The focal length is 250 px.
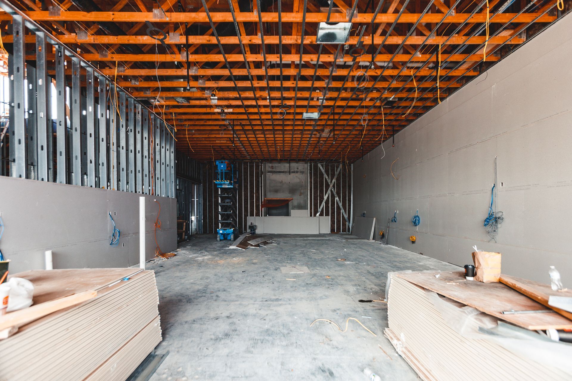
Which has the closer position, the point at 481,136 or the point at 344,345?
the point at 344,345

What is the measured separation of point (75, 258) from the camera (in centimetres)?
391

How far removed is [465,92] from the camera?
5.07 metres

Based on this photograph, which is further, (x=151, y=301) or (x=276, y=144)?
(x=276, y=144)

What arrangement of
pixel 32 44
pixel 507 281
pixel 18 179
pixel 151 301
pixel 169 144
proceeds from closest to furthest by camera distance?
pixel 507 281, pixel 151 301, pixel 18 179, pixel 32 44, pixel 169 144

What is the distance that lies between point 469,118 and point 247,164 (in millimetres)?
10448

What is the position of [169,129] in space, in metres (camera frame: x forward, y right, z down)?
(7.49, -3.55, -1.85)

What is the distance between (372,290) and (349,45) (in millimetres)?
4264

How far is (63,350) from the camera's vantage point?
135cm

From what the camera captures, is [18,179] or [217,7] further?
[217,7]

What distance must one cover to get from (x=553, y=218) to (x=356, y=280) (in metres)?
2.80

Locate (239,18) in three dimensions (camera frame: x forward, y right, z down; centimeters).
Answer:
(340, -64, -237)

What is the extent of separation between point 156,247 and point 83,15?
4925 millimetres

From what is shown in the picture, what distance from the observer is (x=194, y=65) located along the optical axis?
15.6 ft

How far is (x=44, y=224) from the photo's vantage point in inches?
134

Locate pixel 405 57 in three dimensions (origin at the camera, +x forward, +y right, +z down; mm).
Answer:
(4367, 2114, -2368)

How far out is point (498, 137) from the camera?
4.24m

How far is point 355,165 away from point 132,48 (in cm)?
1095

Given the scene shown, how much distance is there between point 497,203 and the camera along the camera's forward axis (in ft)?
14.0

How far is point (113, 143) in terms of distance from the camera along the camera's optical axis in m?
5.22

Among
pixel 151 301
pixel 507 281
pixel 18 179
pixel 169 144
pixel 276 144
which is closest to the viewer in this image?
pixel 507 281

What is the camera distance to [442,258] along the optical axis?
571cm

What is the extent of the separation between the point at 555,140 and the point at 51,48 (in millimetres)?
7846
